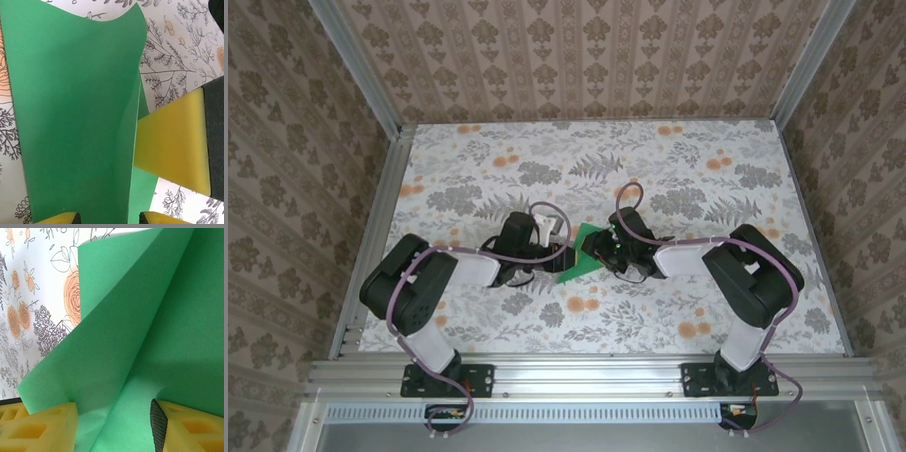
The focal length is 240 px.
(1) how far to the paper plane seen at x=73, y=109 from the fingertips
Solution: 0.062 m
